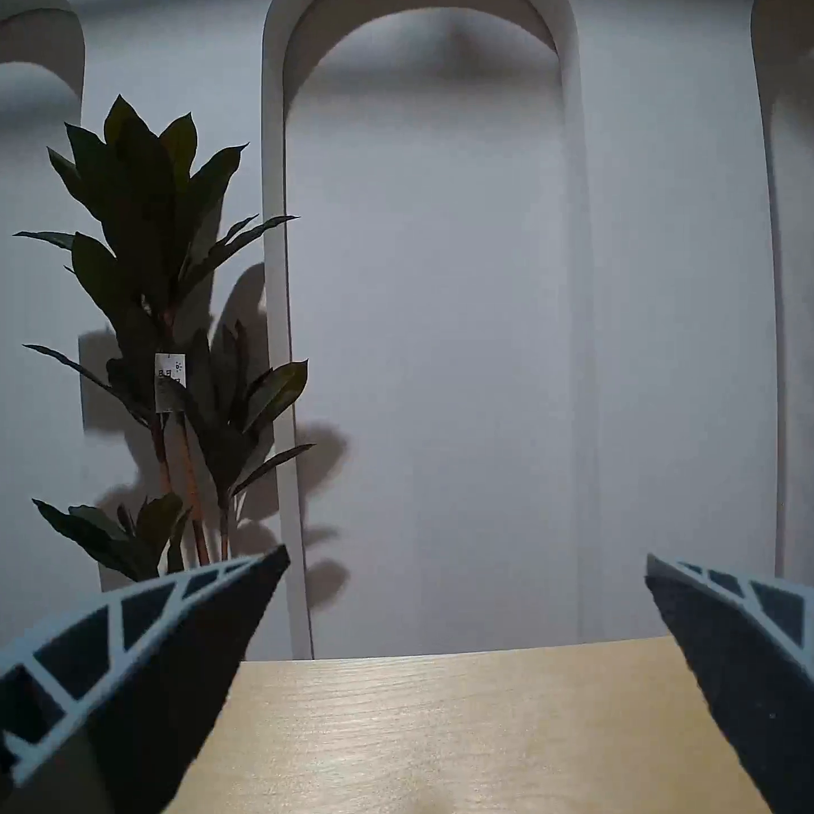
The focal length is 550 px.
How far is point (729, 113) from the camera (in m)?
1.372
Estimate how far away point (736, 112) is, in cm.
137.3
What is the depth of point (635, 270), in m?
1.380
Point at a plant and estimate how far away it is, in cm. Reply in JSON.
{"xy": [131, 545], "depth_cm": 102.9}
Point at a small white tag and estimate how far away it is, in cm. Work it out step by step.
Location: (166, 362)
Opposite edges: (170, 353), (170, 410)
Apparent size = 410 - 353 = 57 px
Actual size ≈ 12.3 cm
Depth = focal length × actual size / apparent size = 550 × 12.3 / 57 = 118.7 cm
